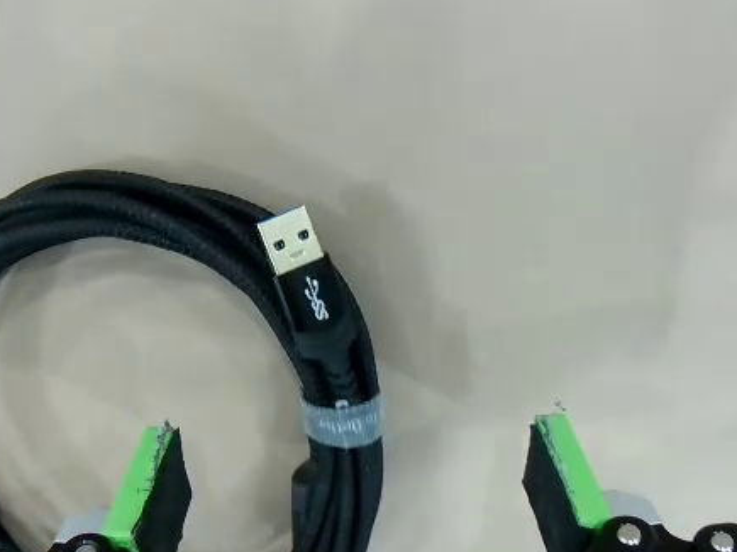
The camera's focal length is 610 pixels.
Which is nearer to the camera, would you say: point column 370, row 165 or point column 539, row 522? point column 539, row 522
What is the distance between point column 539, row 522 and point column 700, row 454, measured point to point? around 0.090m
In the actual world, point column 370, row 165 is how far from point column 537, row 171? around 0.043m
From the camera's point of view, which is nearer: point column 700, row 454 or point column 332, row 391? point column 332, row 391
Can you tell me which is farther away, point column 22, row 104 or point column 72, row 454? point column 72, row 454
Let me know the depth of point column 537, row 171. around 0.153m
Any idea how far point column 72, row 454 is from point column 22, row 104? around 0.102m
